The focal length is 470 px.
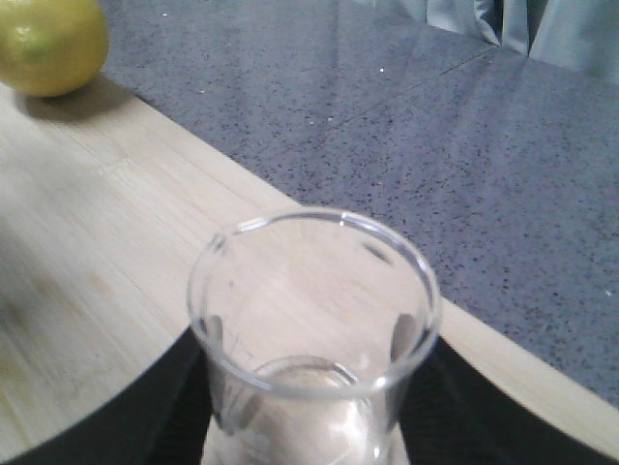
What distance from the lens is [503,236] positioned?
228 mm

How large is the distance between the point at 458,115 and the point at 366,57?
4.46 inches

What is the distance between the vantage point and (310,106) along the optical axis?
325 millimetres

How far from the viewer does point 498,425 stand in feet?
0.23

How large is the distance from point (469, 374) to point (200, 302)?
53 mm

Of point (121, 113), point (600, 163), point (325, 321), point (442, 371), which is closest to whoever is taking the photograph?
point (442, 371)

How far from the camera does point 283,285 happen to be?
127 mm

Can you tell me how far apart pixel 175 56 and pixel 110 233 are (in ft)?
0.76

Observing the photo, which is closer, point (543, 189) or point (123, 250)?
point (123, 250)

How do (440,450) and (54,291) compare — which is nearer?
(440,450)

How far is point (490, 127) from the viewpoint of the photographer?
1.039 ft

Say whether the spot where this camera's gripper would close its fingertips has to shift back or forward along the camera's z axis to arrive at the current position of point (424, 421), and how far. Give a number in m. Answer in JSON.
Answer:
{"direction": "back", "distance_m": 0.023}

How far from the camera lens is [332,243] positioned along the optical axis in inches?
4.45

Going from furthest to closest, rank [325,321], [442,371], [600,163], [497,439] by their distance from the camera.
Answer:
[600,163], [325,321], [442,371], [497,439]

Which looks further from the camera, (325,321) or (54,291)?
(54,291)

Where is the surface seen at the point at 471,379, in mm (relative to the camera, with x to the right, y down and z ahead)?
(28, 28, 85)

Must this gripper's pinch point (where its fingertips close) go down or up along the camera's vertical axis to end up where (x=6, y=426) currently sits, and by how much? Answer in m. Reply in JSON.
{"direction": "down", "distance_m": 0.022}

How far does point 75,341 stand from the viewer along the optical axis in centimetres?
14.8

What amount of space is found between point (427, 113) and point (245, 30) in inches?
7.92

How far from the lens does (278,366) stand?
138mm

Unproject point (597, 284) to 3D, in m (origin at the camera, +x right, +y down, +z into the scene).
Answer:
(0.123, 0.027, 0.207)

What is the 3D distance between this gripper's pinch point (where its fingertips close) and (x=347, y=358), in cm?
2.4

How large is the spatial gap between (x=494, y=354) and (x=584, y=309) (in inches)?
2.67

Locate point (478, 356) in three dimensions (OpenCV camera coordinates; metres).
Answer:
(0.052, 0.043, 0.151)

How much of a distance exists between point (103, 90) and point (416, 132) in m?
0.19

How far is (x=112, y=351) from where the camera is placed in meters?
0.15

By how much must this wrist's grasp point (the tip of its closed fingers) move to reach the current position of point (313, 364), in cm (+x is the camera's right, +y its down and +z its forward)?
(0.0, 1.0, 2.2)
